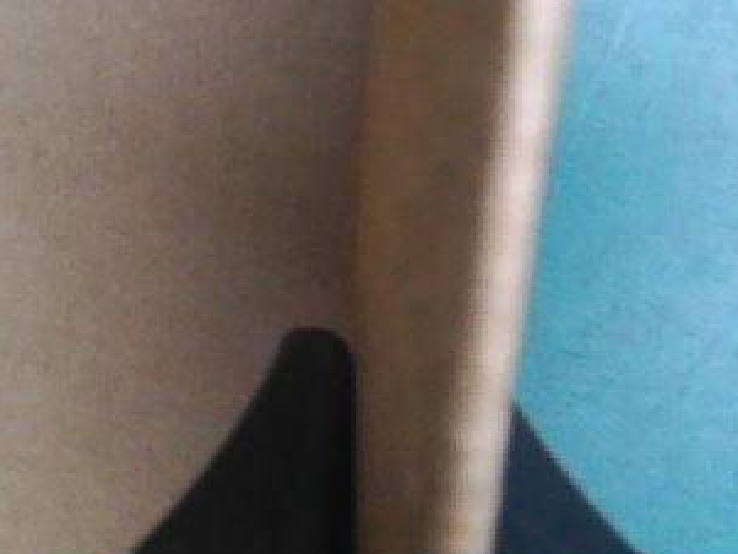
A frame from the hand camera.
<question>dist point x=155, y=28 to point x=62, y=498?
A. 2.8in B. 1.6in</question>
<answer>A. 2.8in</answer>
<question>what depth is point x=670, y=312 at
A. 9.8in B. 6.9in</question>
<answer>B. 6.9in</answer>
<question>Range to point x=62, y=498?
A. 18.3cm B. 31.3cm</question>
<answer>A. 18.3cm</answer>
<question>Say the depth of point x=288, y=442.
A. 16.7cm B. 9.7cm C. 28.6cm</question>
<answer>B. 9.7cm</answer>
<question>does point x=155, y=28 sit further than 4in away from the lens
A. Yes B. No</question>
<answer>A. Yes</answer>
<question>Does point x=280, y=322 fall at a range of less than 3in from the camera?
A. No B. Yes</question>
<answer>A. No</answer>
